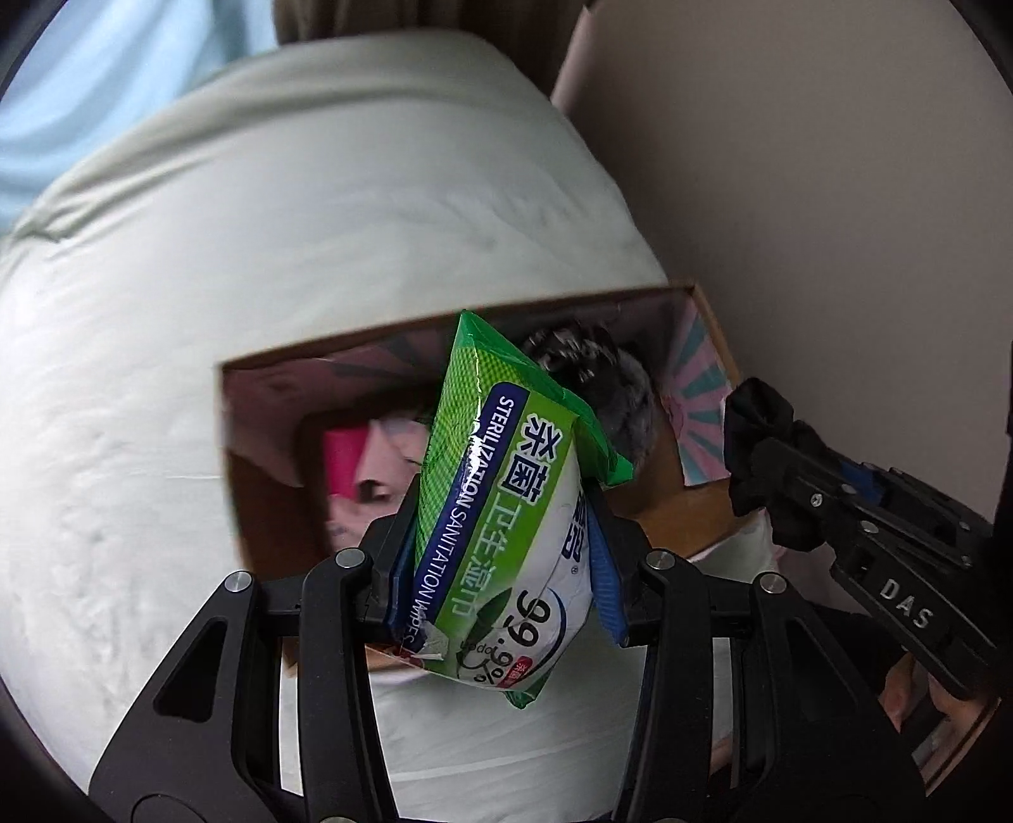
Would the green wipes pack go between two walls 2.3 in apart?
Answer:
yep
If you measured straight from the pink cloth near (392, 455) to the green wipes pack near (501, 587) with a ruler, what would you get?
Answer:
5.6 in
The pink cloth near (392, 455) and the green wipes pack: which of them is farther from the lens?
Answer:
the pink cloth
